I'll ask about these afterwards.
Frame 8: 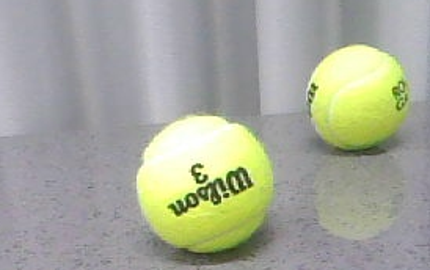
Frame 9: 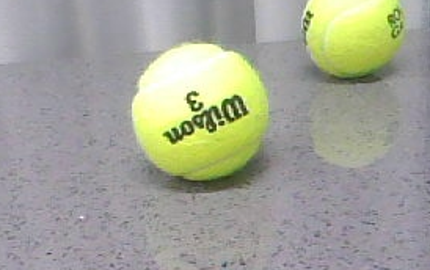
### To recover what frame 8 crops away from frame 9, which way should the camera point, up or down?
down

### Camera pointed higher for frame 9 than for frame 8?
no

